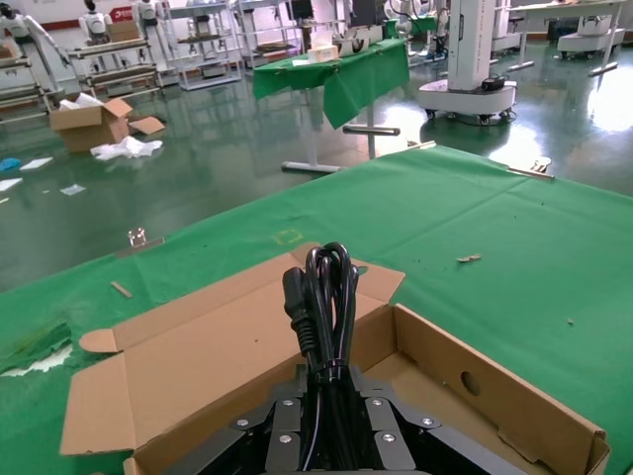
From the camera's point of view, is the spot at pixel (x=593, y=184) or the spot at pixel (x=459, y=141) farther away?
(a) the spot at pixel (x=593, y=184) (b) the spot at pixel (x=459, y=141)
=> (b)
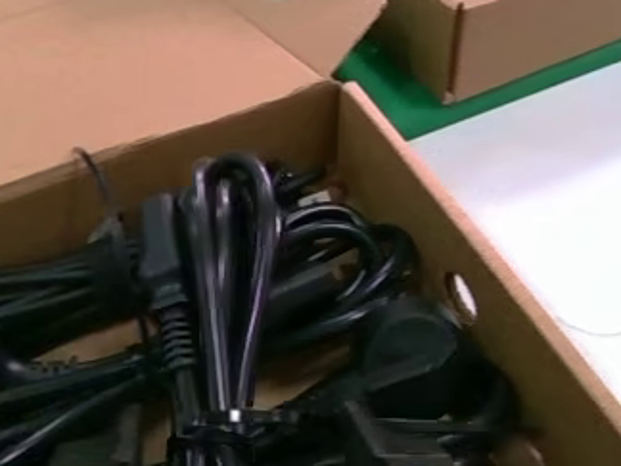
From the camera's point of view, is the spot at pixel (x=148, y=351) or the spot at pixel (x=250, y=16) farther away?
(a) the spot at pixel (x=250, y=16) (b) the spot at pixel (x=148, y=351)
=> (a)
